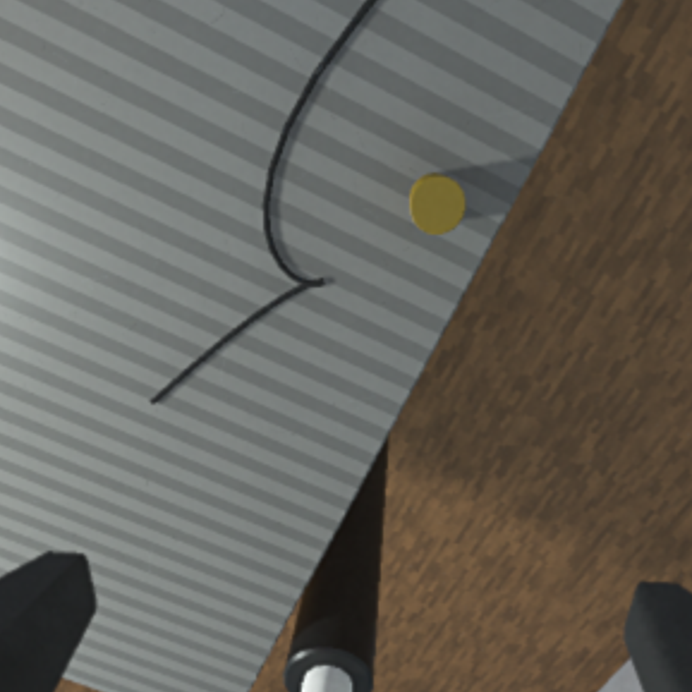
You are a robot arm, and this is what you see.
The surface at x=520, y=20 closer than 18 cm to the fingertips? Answer: no
Please check if the fingers are aligned to the cylinder within 3.1 cm. Answer: no
In the wrist camera image, what side-to-side and up-down translation aligns the tool tip with the surface at x=111, y=223? Answer: left 19.3 cm, up 2.6 cm
How far off is the surface at x=156, y=429 from the hand's fingertips? Answer: 41.0 cm
What is the forward (approach-axis) distance from the jaw tips to the cylinder? Answer: 26.8 cm
